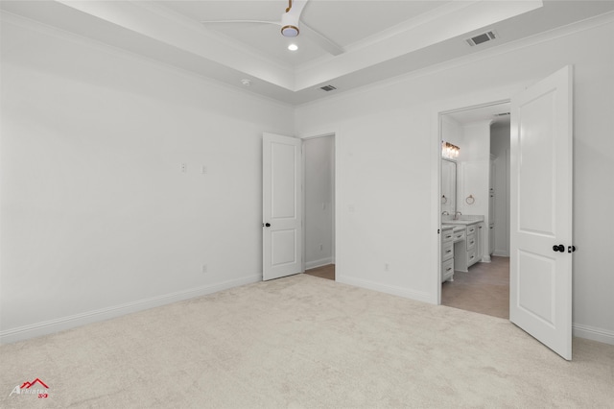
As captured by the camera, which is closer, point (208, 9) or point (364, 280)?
point (208, 9)

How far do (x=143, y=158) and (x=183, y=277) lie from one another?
1.55 metres

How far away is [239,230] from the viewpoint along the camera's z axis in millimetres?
4746

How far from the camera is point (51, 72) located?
311 cm

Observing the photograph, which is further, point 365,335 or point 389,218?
point 389,218

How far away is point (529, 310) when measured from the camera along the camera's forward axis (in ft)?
9.77

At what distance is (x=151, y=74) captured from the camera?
379 cm

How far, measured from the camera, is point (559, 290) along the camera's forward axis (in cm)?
257

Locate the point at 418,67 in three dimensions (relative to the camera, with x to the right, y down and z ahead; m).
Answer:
(1.38, -1.69, 3.97)

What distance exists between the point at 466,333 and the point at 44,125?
14.7 feet

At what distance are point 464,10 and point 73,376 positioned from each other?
4574 mm

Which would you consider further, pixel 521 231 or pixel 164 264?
pixel 164 264

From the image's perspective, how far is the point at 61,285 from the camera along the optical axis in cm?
316

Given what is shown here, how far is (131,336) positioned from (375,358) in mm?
2222

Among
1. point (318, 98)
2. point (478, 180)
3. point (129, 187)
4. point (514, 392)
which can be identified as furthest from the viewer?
point (478, 180)

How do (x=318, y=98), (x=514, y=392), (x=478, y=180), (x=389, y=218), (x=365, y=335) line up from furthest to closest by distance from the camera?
1. (x=478, y=180)
2. (x=318, y=98)
3. (x=389, y=218)
4. (x=365, y=335)
5. (x=514, y=392)

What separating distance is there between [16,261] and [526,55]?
530 centimetres

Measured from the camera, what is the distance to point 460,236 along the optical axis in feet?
17.9

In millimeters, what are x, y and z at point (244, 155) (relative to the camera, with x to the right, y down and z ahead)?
(-941, -740, 4801)

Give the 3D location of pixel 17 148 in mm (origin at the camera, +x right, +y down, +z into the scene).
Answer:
(-2632, -511, 2916)

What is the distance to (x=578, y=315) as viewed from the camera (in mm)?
2988

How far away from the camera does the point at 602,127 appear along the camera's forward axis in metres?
2.84

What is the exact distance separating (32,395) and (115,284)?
59.4 inches
